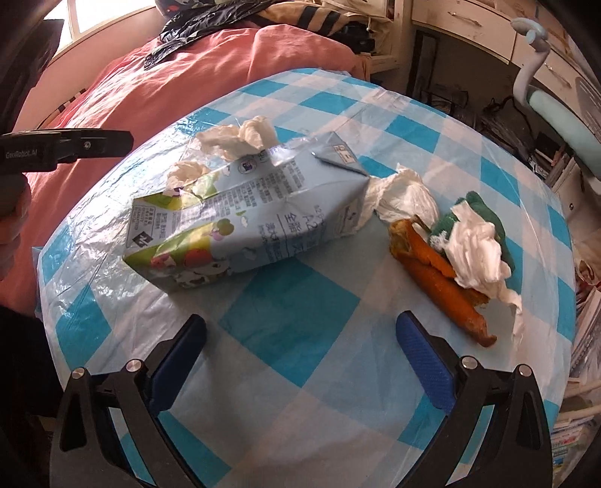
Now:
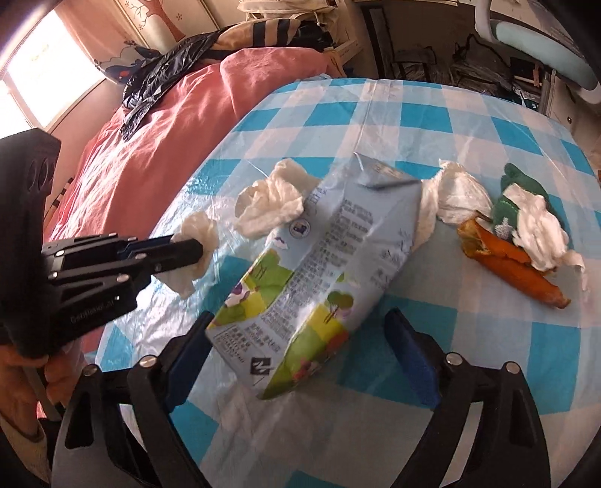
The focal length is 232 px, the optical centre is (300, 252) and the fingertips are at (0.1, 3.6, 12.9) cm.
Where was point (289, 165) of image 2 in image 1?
[265, 122]
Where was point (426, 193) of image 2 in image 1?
[371, 188]
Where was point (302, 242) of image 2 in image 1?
[240, 176]
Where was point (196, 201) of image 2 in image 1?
[177, 137]
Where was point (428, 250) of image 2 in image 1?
[354, 238]
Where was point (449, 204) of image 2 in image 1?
[391, 205]
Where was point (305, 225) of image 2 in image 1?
[252, 166]
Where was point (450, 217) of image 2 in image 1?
[388, 216]
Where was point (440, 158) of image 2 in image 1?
[400, 164]
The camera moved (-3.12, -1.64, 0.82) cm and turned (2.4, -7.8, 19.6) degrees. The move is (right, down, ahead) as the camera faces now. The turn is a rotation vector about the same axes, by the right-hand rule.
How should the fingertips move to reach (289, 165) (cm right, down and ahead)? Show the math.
Match in image 1: (265, 122)
Lens distortion: too large to triangulate
Depth ≈ 14.5 cm
Right of the camera ≈ -0.7 cm
Down from the camera ≈ -5.7 cm
Offset = (right, down, depth) - fingertips = (-0.7, -5.7, 14.5) - (0.1, 3.6, 12.9) = (-0.8, -9.3, 1.6) cm
Between the fingers? no
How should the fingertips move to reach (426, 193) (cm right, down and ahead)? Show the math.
Match in image 1: (371, 188)
Lens distortion: too large to triangulate
Depth ≈ 13.2 cm
Right of the camera ≈ 8.2 cm
Down from the camera ≈ -3.9 cm
Offset = (right, down, depth) - fingertips = (8.2, -3.9, 13.2) - (0.1, 3.6, 12.9) = (8.1, -7.5, 0.3) cm
Between the fingers? no
